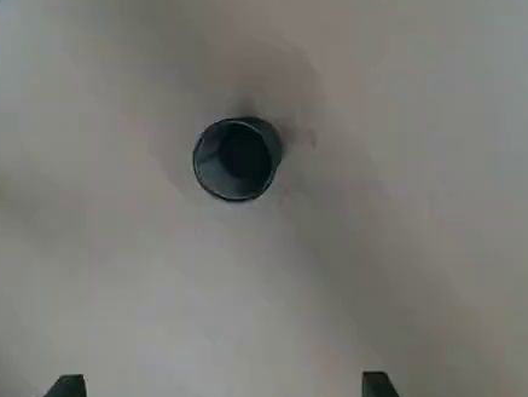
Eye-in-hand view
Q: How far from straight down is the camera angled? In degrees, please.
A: About 16°
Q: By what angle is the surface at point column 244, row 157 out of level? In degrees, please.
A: About 2°
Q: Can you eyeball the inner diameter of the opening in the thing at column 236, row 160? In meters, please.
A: About 0.08 metres
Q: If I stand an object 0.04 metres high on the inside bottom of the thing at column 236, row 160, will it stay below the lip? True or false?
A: True
